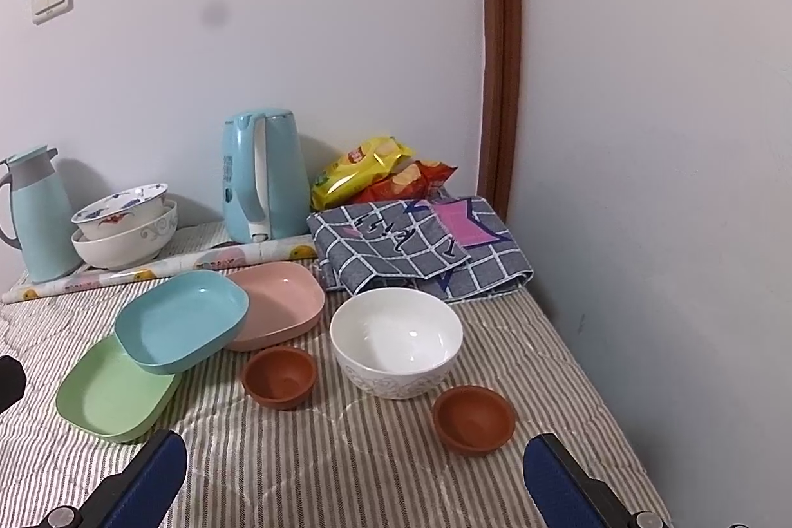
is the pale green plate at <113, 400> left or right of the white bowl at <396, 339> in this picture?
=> Left
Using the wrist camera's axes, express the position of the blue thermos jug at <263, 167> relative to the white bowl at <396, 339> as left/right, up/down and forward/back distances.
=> Left: 17 cm, up: 24 cm, forward: 12 cm
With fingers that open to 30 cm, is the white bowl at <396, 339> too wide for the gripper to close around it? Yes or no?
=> No
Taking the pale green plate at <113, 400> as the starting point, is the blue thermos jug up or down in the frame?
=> Up
